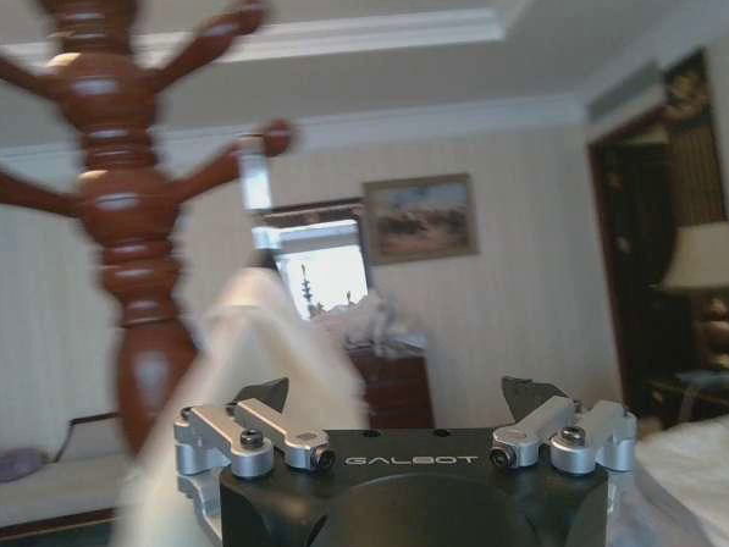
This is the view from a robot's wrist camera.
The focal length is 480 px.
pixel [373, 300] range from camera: 309 cm
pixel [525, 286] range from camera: 357 cm
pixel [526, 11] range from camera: 237 cm
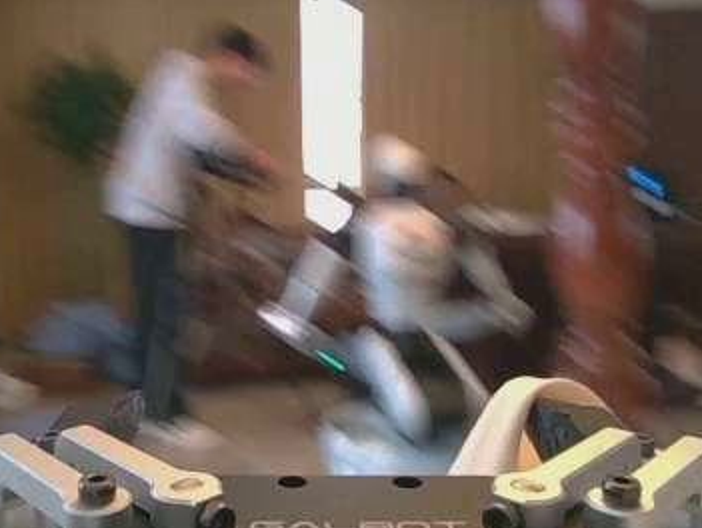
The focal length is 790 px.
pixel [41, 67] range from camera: 451 cm
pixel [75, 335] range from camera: 364 cm
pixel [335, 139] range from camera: 501 cm
